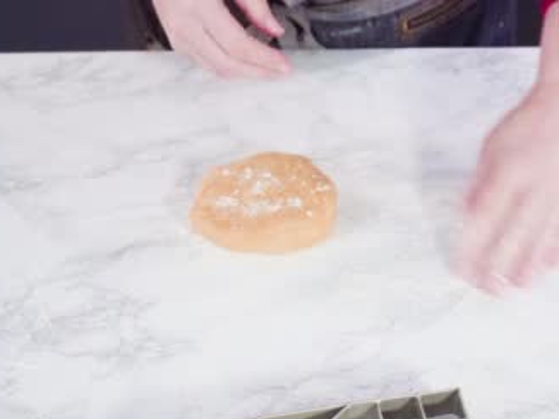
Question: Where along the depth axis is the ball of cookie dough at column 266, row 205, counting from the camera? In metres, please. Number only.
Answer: 1.24

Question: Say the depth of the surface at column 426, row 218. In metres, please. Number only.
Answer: 1.29

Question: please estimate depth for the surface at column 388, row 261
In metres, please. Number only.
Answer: 1.25

